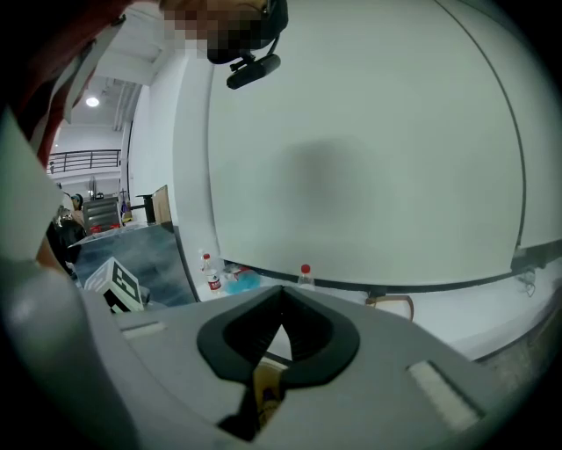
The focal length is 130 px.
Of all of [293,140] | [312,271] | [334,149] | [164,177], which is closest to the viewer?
[334,149]

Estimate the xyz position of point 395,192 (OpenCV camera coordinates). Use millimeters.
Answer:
(368, -98, 345)

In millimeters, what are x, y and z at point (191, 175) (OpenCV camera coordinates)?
(-494, -258, 623)

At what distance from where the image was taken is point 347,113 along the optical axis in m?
0.351

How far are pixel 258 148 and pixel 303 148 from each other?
0.666ft

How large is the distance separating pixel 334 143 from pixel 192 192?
0.716 m

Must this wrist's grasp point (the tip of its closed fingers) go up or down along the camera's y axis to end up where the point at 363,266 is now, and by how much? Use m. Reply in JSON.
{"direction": "down", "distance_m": 0.113}

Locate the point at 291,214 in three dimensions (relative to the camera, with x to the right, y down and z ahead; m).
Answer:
(0.037, -0.033, 0.523)

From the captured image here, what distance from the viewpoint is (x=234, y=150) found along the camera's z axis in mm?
587

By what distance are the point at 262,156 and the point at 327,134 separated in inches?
10.74

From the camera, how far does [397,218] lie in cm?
35.6

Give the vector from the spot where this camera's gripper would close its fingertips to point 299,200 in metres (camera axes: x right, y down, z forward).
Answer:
(0.076, -0.135, 0.390)

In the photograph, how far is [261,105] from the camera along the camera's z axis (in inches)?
18.76

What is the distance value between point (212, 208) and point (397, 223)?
2.953 feet

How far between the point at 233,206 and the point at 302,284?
489 mm

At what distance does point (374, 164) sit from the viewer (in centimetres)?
35.8

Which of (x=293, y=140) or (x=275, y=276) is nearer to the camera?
(x=293, y=140)

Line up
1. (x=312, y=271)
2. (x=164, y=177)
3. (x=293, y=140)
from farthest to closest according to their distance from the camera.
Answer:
(x=164, y=177) → (x=312, y=271) → (x=293, y=140)

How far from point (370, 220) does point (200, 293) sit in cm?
88.4

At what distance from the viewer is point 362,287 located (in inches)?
21.19

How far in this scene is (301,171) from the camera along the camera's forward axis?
47.1 centimetres

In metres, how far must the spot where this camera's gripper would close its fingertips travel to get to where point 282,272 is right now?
0.520

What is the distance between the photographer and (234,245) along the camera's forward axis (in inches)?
27.76

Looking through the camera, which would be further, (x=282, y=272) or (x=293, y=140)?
(x=282, y=272)

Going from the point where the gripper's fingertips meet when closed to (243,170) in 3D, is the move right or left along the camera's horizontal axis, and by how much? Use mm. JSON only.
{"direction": "left", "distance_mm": 172}

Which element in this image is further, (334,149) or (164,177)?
(164,177)

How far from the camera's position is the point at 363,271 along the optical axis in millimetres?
434
